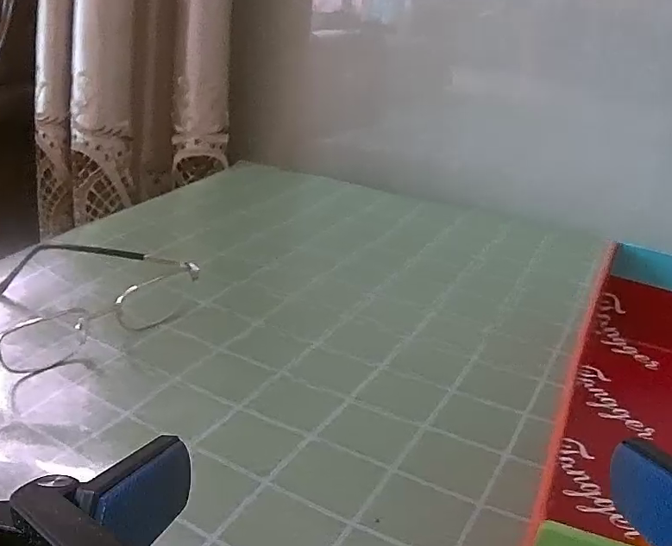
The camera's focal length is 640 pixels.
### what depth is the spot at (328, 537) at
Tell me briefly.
Around 0.210 m.

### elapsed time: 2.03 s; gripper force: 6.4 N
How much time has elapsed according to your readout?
The elapsed time is 2.03 s.

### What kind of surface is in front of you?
A green checked tabletop

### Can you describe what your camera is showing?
A pair of thin-framed glasses lies on a green surface with a white grid pattern, with a red box with white lettering on the right and a lace-trimmed curtain in the background.

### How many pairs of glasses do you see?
I see one pair of glasses.

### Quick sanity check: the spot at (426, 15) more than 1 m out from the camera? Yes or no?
No.

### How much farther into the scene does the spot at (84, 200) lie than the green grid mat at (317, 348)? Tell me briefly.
0.294 m, approximately.

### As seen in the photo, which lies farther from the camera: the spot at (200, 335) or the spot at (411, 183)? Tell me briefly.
The spot at (411, 183).

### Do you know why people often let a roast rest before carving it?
Resting lets the juices settle back into the meat, so less runs out when it's cut.

